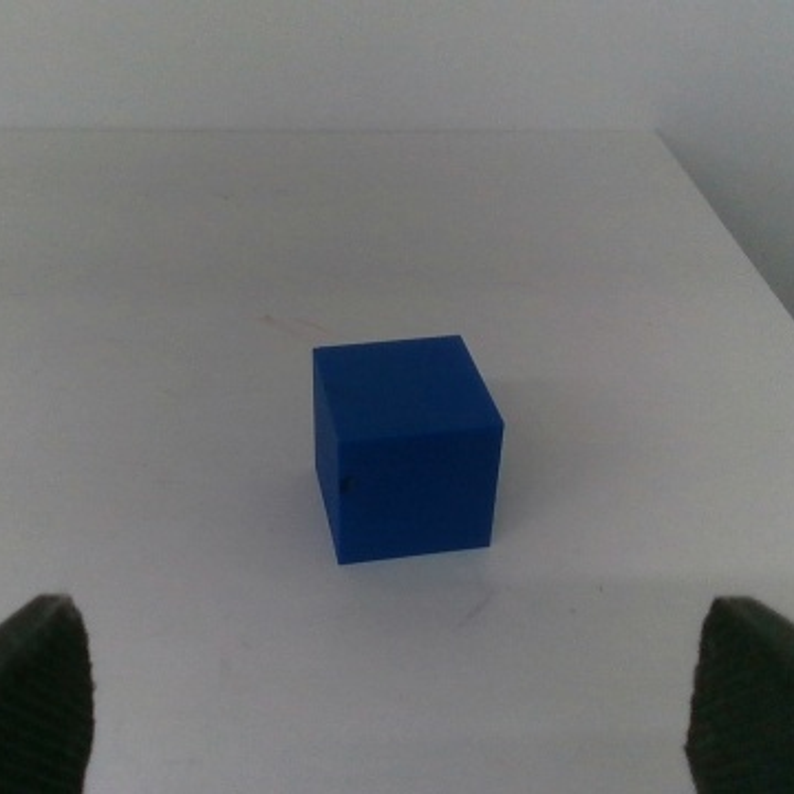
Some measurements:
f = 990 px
Do you need to move left to be aligned with the blue cube? Yes or no? -> No.
